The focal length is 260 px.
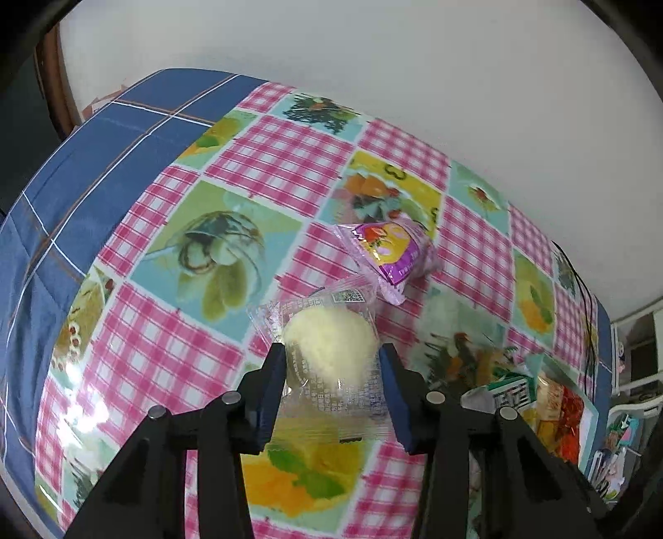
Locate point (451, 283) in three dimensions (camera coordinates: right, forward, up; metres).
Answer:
(0.122, 0.235, 0.001)

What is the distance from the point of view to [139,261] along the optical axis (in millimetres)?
170

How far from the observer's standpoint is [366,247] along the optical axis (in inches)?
6.84

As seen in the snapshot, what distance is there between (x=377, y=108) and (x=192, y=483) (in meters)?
0.467

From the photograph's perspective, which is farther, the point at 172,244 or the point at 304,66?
the point at 304,66

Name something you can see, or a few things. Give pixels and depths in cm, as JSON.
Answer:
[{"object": "purple snack pack", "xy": [385, 253], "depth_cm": 17.1}]

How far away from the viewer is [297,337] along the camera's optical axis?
0.113 m

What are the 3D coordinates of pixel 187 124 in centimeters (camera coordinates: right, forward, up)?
(-17.8, 23.5, 20.0)

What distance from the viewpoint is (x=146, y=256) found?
173mm

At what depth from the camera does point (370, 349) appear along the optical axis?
116 mm

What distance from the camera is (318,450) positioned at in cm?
15.7

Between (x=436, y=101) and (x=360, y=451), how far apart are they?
41.0 cm

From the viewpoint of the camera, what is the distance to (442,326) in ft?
0.712

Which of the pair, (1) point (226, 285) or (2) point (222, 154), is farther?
(2) point (222, 154)

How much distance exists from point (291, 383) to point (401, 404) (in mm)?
55

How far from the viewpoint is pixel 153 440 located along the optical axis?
0.048 meters

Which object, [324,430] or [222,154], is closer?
[324,430]

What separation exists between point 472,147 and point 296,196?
10.80 inches
